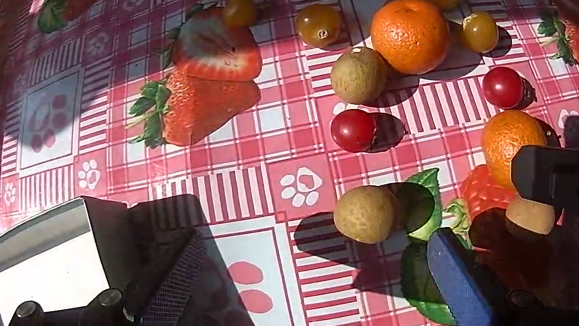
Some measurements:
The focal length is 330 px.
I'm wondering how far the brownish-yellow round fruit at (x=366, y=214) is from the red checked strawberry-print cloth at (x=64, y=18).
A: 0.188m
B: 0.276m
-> B
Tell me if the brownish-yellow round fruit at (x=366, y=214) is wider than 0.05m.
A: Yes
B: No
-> B
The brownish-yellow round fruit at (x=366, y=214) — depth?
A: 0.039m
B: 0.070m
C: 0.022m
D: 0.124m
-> D
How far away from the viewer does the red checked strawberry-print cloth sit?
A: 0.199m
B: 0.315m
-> A
